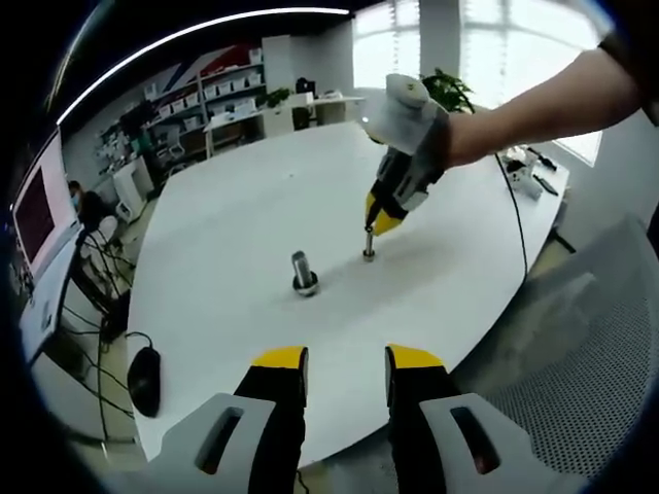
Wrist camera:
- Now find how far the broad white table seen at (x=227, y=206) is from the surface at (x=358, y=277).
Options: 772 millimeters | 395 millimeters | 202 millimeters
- 395 millimeters
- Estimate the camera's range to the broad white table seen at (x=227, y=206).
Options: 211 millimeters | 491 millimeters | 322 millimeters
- 491 millimeters
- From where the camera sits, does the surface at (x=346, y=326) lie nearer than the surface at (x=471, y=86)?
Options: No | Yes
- Yes
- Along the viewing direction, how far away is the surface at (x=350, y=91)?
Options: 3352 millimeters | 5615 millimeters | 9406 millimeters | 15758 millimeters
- 3352 millimeters
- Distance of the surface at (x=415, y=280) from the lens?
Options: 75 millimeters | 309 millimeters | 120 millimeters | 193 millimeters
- 309 millimeters
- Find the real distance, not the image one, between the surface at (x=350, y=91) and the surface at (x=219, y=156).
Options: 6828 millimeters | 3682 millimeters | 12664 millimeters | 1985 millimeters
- 3682 millimeters
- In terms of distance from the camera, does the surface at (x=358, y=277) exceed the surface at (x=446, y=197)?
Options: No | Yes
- No
